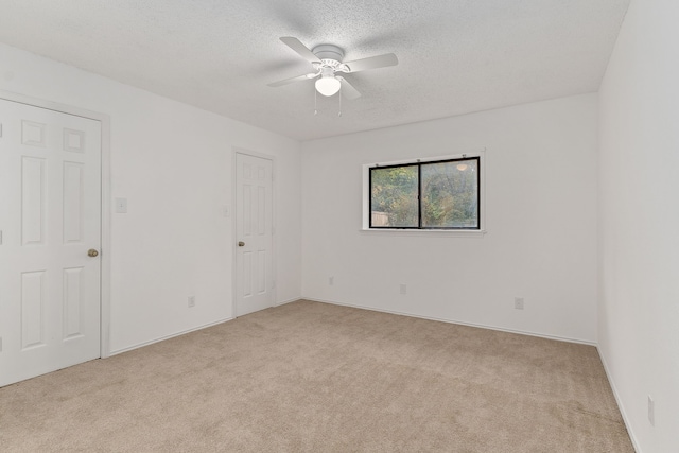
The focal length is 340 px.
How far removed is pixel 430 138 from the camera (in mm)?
4305

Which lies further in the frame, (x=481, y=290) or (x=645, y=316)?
(x=481, y=290)

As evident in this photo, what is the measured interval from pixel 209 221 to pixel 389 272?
240 cm

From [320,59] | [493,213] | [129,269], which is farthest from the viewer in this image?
[493,213]

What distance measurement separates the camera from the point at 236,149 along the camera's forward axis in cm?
435

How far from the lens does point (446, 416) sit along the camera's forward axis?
2.13 m

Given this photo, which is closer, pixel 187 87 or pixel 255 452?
pixel 255 452

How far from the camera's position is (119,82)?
10.4 feet

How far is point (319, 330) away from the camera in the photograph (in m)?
3.86

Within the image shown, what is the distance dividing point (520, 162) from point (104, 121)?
4166 millimetres

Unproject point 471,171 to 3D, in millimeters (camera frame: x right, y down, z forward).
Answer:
(1594, -666, 4113)

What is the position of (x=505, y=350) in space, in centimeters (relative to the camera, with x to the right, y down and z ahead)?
(158, 118, 324)

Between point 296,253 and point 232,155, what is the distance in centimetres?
182

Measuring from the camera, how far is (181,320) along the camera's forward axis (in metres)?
3.73

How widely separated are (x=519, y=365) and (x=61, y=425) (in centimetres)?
330

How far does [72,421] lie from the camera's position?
2064mm

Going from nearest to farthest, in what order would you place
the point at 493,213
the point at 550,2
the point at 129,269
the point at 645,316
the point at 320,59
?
the point at 645,316 → the point at 550,2 → the point at 320,59 → the point at 129,269 → the point at 493,213

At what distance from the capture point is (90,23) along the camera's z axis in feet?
7.37

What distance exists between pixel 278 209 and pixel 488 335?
3.19 meters

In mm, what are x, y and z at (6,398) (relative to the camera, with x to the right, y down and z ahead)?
(-2272, 1174, 2328)

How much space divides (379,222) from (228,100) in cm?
249

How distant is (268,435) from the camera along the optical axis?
194 cm

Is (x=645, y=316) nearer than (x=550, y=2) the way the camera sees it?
Yes
